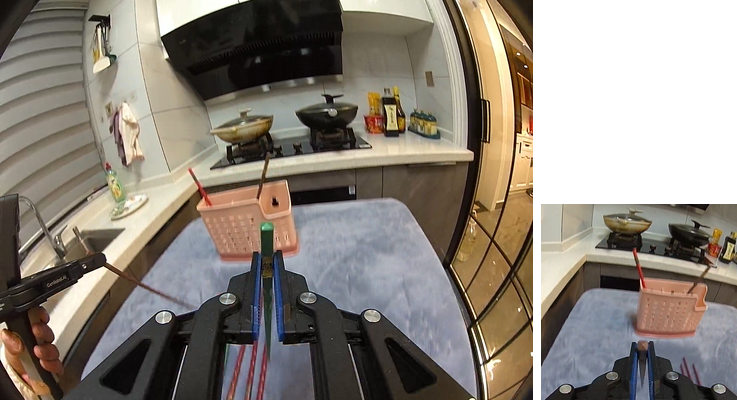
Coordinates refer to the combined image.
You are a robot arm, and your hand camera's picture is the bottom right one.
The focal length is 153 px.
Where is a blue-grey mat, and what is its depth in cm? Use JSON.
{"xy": [597, 344], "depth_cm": 37.2}
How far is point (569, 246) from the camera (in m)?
0.752
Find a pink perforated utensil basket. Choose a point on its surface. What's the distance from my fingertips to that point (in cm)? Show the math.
Where the fingertips would meet: pixel (642, 346), depth ≈ 13.1 cm
Pink perforated utensil basket: pixel (667, 312), depth ≈ 37.3 cm
Forward = object depth − fingertip depth = 37.3 − 13.1 = 24.2 cm
Right of the fingertips ≈ 6.1 cm
Down from the fingertips ≈ -2.1 cm
Distance = √(forward² + right² + down²) = √(24.2² + 6.1² + (-2.1)²) = 25.0 cm
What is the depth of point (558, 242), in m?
0.660
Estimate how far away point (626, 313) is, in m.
0.490
